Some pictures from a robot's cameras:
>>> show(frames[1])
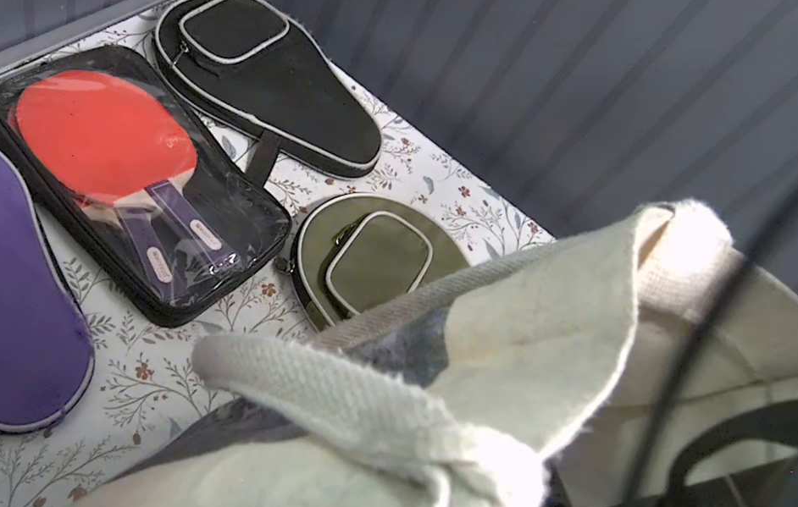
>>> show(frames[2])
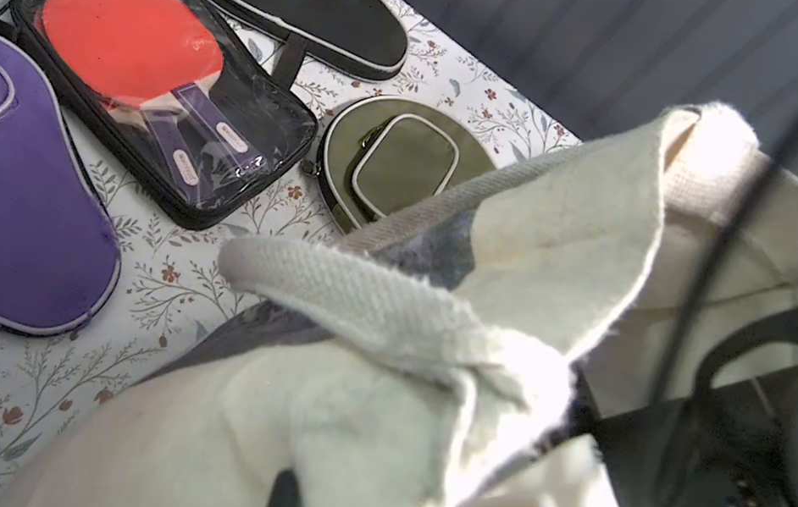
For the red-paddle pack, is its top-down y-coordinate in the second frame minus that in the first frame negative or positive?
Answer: negative
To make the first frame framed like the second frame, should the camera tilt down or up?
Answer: down
